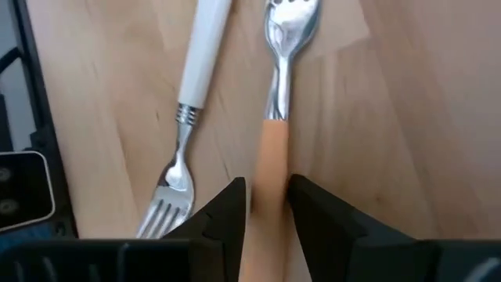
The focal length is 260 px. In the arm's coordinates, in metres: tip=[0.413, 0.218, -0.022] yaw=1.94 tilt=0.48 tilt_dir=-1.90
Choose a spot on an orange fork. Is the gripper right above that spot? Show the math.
Orange fork: pixel (269, 149)
Spot straight below the gripper: (273, 185)
Offset right in the image ≈ 0.004 m
Offset up in the image ≈ 0.017 m
Image right, in the arm's axes = (cos(yaw), sin(yaw)) = (cos(1.94), sin(1.94)) = (-0.361, 0.933)
Image up, in the arm's axes = (-sin(yaw), cos(yaw)) = (-0.933, -0.361)
Move = offset right × image right + offset up × image up = 0.004 × (-0.361, 0.933) + 0.017 × (-0.933, -0.361) = (-0.017, -0.002) m
New position = tip + move = (0.413, 0.218) + (-0.017, -0.002) = (0.396, 0.216) m
Length of the move = √((-0.017)² + (-0.002)²) = 0.017 m
Lined up (within 0.02 m)? 0.017 < 0.02, so yes
